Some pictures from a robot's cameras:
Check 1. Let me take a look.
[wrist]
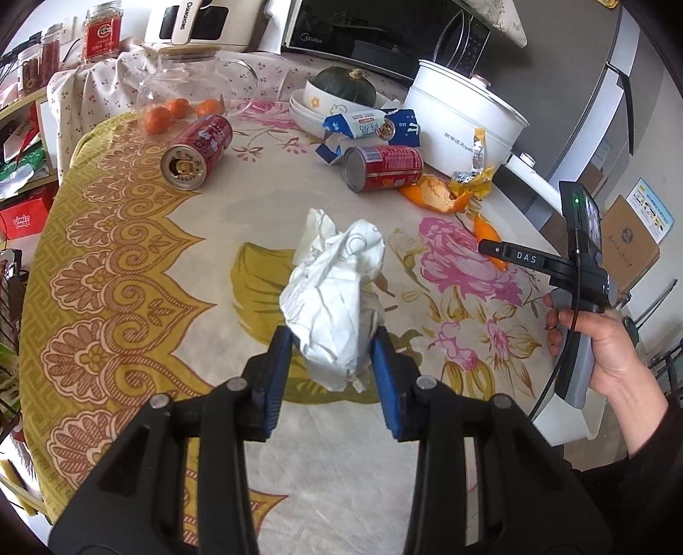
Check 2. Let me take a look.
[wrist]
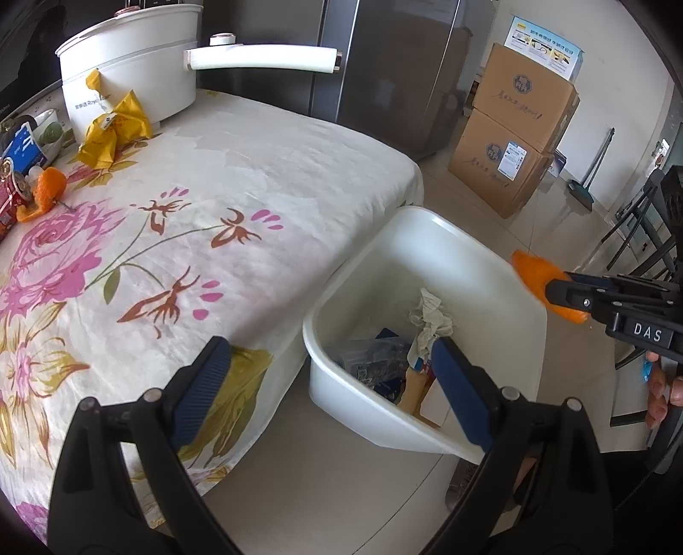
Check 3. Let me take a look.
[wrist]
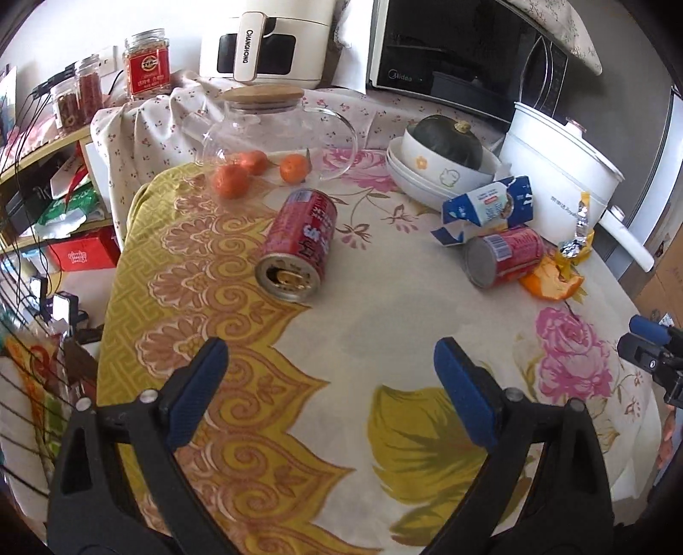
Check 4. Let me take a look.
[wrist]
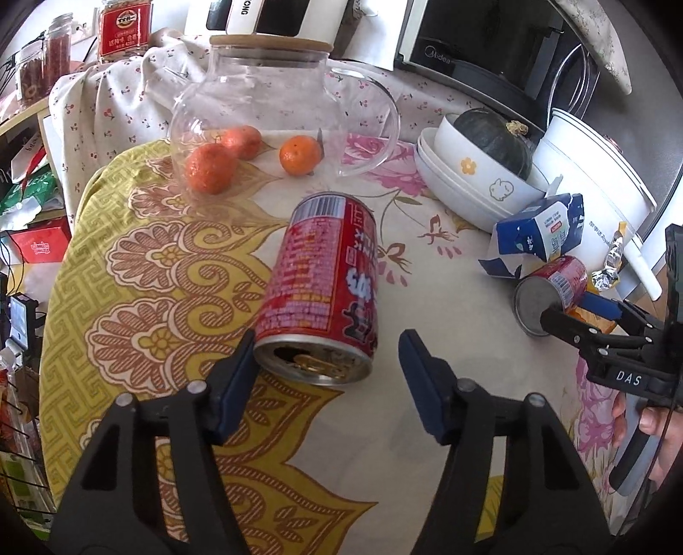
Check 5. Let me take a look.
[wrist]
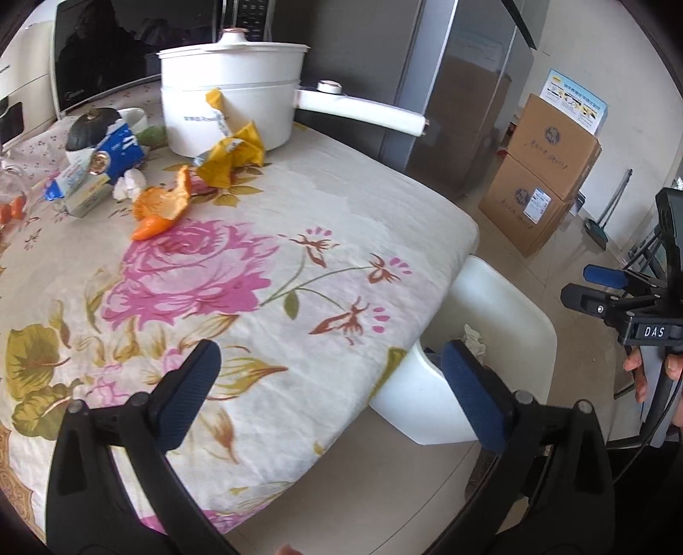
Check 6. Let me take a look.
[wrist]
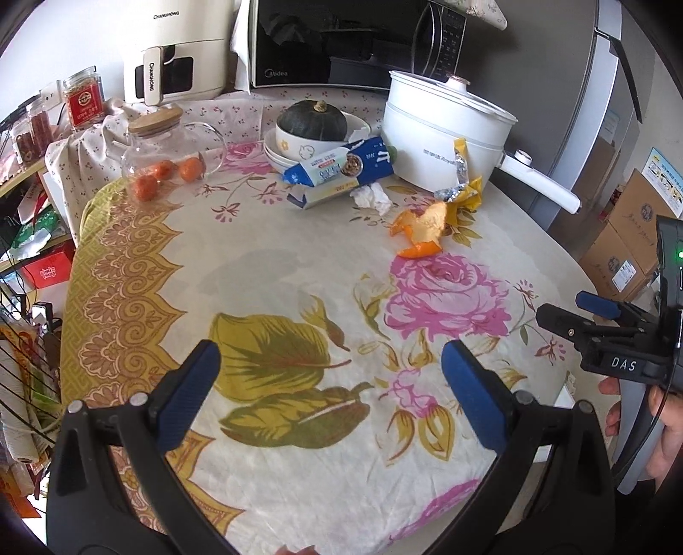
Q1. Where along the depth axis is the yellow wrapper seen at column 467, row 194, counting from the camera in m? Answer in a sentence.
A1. Along the camera's viewing axis, the yellow wrapper seen at column 467, row 194 is 0.321 meters out.

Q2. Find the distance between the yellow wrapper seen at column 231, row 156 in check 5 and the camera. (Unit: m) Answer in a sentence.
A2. The yellow wrapper seen at column 231, row 156 in check 5 appears at a camera distance of 0.295 meters.

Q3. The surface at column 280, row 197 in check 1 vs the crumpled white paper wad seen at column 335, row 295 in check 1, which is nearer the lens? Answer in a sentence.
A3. Of the surface at column 280, row 197 in check 1 and the crumpled white paper wad seen at column 335, row 295 in check 1, nearest the camera position is the crumpled white paper wad seen at column 335, row 295 in check 1.

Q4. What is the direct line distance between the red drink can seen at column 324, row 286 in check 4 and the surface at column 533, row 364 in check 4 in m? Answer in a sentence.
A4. Taking depth into account, the red drink can seen at column 324, row 286 in check 4 and the surface at column 533, row 364 in check 4 are 0.181 meters apart.

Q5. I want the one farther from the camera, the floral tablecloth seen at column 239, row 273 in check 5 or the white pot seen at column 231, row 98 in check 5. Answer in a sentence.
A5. Looking at the floral tablecloth seen at column 239, row 273 in check 5 and the white pot seen at column 231, row 98 in check 5, the one further back is the white pot.

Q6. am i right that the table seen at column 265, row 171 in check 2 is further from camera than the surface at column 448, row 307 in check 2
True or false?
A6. False.

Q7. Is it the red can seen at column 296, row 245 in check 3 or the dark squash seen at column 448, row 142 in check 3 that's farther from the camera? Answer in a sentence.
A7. Comparing how far the red can seen at column 296, row 245 in check 3 and the dark squash seen at column 448, row 142 in check 3 are from the camera, the farther is the dark squash.

